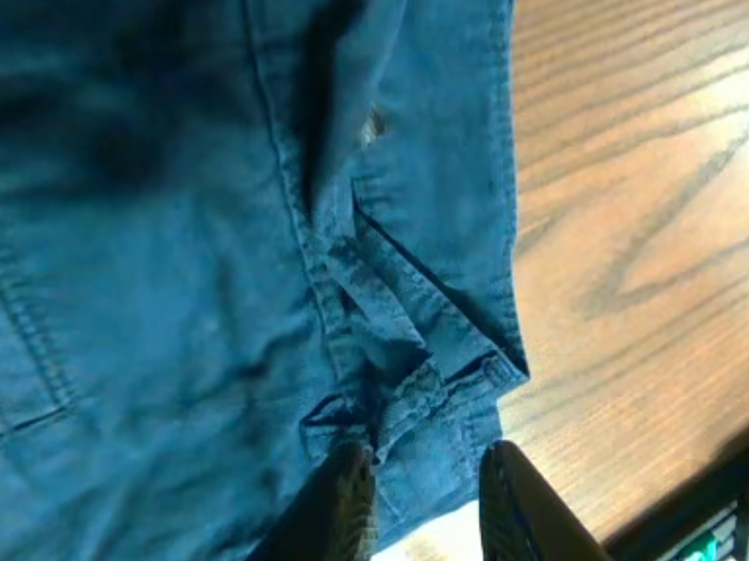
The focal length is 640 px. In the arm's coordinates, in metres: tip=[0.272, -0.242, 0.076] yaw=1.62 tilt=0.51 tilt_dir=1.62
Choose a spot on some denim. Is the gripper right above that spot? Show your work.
Denim: at (157, 161)
Going straight down, the gripper lands at: (259, 249)
Error right in the image ≈ -0.021 m
Error up in the image ≈ 0.028 m
Image right, in the arm's axes = (cos(yaw), sin(yaw)) = (cos(1.62), sin(1.62)) = (-0.049, 0.999)
Image up, in the arm's axes = (-sin(yaw), cos(yaw)) = (-0.999, -0.049)
Move = error right * image right + error up * image up = -0.021 * (-0.049, 0.999) + 0.028 * (-0.999, -0.049) = (-0.027, -0.022) m
New position = tip + move = (0.272, -0.242) + (-0.027, -0.022) = (0.245, -0.264) m
Length of the move = sqrt((-0.027)^2 + (-0.022)^2) = 0.035 m
Lined up (within 0.02 m)? 0.035 >= 0.02, so no
